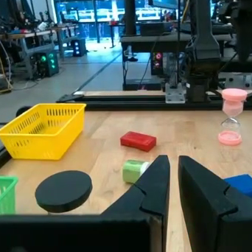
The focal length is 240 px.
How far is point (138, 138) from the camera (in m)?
0.448
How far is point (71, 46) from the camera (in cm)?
469.9
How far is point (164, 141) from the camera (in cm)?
47.1
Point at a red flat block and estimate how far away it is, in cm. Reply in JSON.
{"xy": [138, 141], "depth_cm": 44.1}
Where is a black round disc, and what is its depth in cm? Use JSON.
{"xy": [63, 190], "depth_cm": 19.4}
